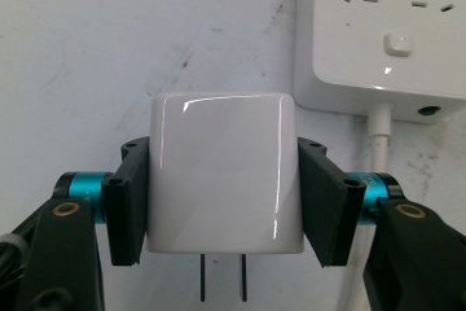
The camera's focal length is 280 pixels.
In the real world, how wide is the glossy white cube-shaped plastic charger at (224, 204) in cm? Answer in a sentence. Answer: The breadth of the glossy white cube-shaped plastic charger at (224, 204) is about 4.1 cm.
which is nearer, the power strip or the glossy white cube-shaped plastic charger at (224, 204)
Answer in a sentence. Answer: In the depth comparison of the power strip and the glossy white cube-shaped plastic charger at (224, 204), the closer one is the glossy white cube-shaped plastic charger.
